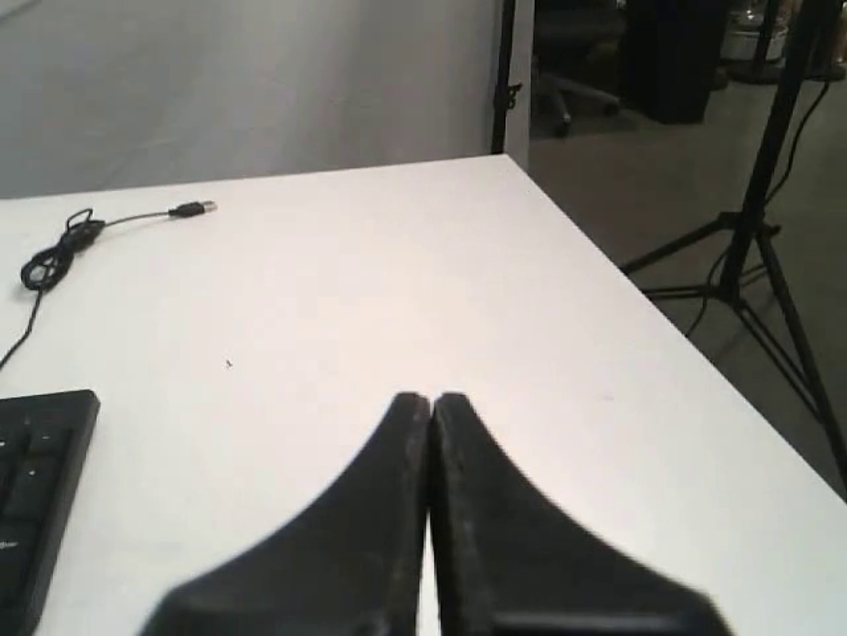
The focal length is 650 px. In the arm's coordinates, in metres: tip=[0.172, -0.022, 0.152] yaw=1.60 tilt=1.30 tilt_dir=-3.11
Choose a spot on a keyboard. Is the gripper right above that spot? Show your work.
Keyboard: at (45, 429)
Where the gripper would land: below the picture
Error right in the picture ~ -0.187 m
Error up in the picture ~ 0.149 m
Picture right, in the arm's axes = (cos(yaw), sin(yaw)) = (cos(1.60), sin(1.60)) = (-0.029, 1.000)
Picture up, in the arm's axes = (-sin(yaw), cos(yaw)) = (-1.000, -0.029)
Move = error right * picture right + error up * picture up = -0.187 * (-0.029, 1.000) + 0.149 * (-1.000, -0.029) = (-0.144, -0.191) m
Goal = tip + move = (0.172, -0.022) + (-0.144, -0.191) = (0.028, -0.213) m
Distance to move = sqrt((-0.144)**2 + (-0.191)**2) = 0.239 m
Lined up (within 0.02 m)? 0.239 >= 0.02, so no
